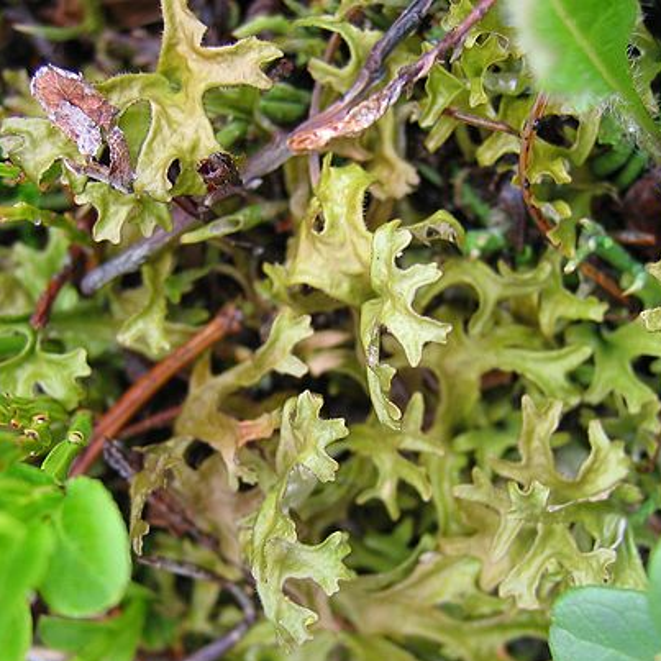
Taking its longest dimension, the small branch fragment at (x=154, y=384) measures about 0.029 metres.
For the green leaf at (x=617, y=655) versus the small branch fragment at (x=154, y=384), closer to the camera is the green leaf.
